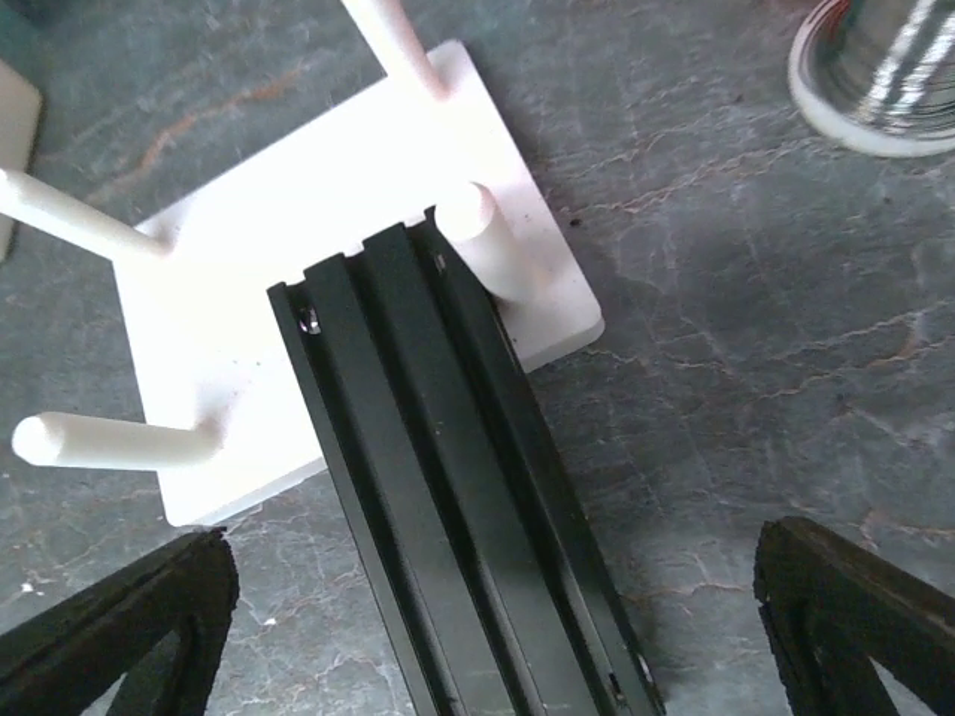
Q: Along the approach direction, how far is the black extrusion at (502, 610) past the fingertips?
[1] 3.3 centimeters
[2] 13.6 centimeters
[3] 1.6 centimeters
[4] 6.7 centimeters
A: [1]
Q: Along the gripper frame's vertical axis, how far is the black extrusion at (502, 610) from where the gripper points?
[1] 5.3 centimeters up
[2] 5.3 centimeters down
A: [2]
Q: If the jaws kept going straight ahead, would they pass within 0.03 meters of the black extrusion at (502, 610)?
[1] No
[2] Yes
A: [1]
